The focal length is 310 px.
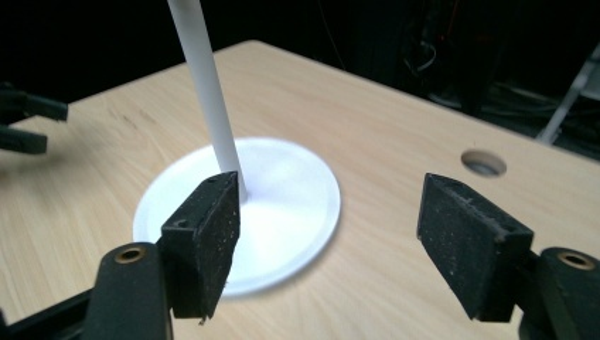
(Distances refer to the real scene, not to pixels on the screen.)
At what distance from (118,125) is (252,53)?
300 millimetres

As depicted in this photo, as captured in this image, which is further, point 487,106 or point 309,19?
point 487,106

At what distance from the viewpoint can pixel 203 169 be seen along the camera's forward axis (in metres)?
0.358

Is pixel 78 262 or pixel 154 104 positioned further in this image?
pixel 154 104

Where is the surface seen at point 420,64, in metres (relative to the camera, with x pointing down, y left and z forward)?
(-0.497, -0.574, 1.447)

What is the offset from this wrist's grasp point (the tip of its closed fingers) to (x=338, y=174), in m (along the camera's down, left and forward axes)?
(-0.001, -0.036, 0.241)

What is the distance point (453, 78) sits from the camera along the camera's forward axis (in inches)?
62.57

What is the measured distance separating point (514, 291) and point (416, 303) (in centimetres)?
19.7

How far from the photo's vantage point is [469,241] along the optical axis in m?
0.074

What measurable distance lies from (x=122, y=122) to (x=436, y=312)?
47.5 cm

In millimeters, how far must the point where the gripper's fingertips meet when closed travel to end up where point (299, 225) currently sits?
184

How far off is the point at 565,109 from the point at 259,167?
1.349 m

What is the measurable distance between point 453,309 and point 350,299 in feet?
0.261

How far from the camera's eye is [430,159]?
36.3cm

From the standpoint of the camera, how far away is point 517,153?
36.2cm

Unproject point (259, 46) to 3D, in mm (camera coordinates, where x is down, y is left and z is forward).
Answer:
(-265, 85, 659)

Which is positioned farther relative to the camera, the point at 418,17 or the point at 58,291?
the point at 418,17

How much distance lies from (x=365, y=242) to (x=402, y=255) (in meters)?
0.034

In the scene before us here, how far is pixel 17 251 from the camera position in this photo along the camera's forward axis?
0.300 m

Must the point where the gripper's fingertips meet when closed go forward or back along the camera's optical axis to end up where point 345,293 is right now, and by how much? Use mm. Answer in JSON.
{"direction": "forward", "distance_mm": 139}

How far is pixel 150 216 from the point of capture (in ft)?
1.015

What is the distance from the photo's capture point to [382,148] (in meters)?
0.383

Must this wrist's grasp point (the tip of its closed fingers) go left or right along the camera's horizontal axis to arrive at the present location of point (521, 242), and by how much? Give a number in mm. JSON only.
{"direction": "right", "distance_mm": 38}

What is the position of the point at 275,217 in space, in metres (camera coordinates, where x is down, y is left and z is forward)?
(0.046, 0.024, 0.300)

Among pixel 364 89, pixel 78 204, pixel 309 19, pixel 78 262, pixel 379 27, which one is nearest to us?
pixel 78 262

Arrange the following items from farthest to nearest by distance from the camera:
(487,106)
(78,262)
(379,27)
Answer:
(487,106) > (379,27) > (78,262)

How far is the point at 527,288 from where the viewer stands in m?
0.063
